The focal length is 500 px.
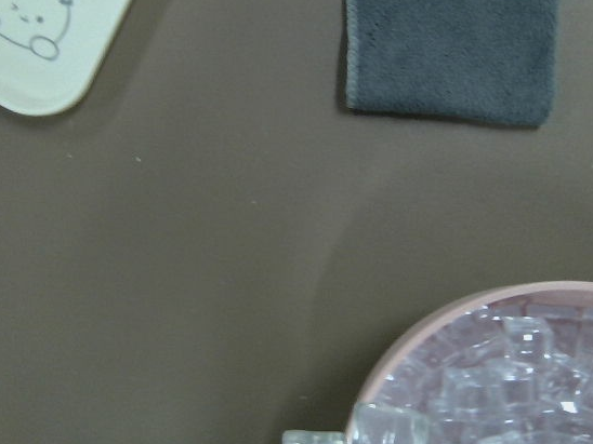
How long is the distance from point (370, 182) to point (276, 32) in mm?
108

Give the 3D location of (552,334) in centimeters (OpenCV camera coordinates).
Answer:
(12.8, 5.6, 24.9)

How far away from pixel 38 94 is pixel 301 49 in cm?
16.3

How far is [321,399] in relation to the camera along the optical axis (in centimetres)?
30.9

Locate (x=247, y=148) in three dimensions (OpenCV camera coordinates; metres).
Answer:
(-0.030, -0.045, 0.306)

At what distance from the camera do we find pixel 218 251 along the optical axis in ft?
1.012

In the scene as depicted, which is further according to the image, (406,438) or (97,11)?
(97,11)

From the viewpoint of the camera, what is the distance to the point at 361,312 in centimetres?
30.7

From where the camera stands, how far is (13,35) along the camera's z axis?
306 mm

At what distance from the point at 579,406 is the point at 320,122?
0.207 meters

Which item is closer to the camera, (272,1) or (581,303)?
(581,303)

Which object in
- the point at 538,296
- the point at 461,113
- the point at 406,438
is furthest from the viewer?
the point at 461,113

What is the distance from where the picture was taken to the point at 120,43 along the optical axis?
30.5 cm

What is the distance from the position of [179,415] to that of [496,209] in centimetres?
23.2

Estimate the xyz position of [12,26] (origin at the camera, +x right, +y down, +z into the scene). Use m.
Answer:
(-0.174, -0.120, 0.306)

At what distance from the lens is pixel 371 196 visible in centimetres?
30.5

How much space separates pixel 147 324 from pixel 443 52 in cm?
24.3

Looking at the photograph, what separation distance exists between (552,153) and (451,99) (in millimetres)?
73

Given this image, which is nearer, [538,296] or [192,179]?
[538,296]

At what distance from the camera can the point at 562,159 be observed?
30.2cm

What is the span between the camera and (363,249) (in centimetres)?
30.6

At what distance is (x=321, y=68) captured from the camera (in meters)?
0.304

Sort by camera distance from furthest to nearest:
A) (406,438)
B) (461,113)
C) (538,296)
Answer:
(461,113), (538,296), (406,438)
